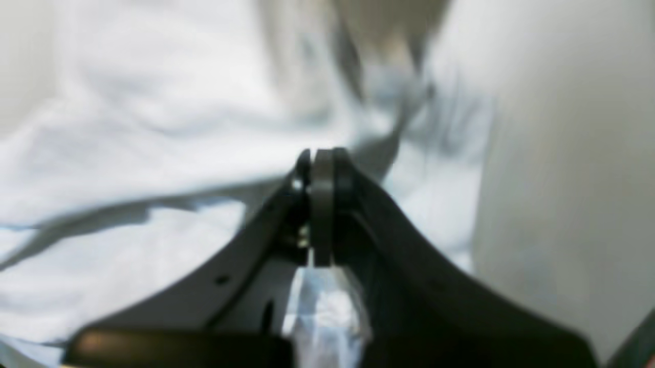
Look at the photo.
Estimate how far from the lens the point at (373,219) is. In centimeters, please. It's 8.0 centimeters away.
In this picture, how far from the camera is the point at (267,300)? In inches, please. That's 2.8 inches.
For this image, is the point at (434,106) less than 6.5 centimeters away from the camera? nope
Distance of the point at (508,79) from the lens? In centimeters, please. I'd estimate 14.3 centimeters.
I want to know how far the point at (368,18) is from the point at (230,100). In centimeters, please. Best guess: 9.6 centimeters.
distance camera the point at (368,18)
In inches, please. I'd say 6.2 inches.
